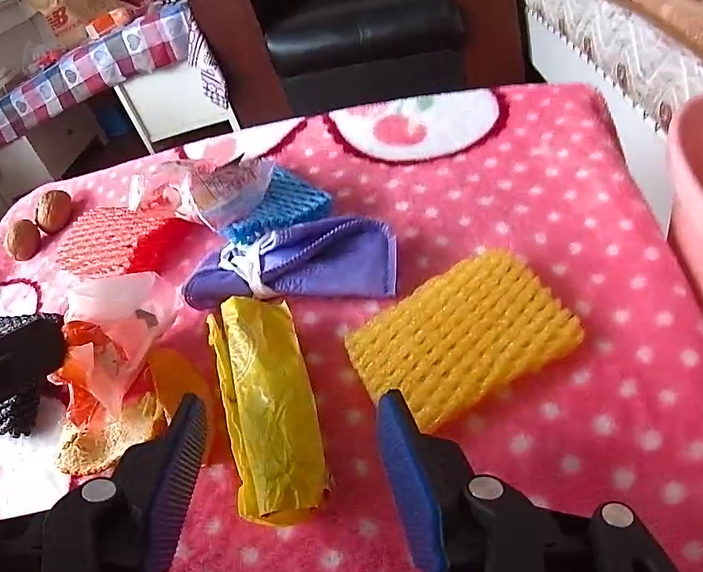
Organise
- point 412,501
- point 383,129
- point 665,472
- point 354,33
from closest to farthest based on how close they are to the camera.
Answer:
point 412,501
point 665,472
point 383,129
point 354,33

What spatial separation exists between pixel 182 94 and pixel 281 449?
1515 millimetres

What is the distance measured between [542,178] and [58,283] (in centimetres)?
31.8

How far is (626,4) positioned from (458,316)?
0.67 m

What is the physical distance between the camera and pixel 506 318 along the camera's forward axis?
0.16m

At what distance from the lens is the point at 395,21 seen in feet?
3.64

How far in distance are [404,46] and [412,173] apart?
1.08 m

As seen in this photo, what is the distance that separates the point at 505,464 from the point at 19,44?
104.78 inches

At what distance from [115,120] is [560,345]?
225.9 cm

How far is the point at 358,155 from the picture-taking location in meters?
0.28

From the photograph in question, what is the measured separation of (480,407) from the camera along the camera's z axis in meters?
0.16

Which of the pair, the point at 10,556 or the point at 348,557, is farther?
the point at 348,557

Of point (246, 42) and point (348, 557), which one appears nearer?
point (348, 557)

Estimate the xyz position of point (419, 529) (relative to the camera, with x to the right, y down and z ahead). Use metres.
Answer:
(0.015, 0.048, 0.081)

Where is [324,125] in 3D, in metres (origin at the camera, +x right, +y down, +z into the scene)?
(-0.017, -0.110, 0.302)

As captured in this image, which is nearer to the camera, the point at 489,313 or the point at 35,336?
the point at 35,336

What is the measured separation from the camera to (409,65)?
1202mm

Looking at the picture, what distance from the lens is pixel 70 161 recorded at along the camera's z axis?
1.73m

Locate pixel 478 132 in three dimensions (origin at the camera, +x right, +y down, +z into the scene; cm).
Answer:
(8.0, -9.3, 26.5)

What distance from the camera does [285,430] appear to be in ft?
0.46

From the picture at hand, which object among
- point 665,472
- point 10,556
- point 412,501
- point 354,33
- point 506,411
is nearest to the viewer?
point 10,556

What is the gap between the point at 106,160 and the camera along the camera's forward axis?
1766 millimetres

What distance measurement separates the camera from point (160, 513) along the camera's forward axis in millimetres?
72
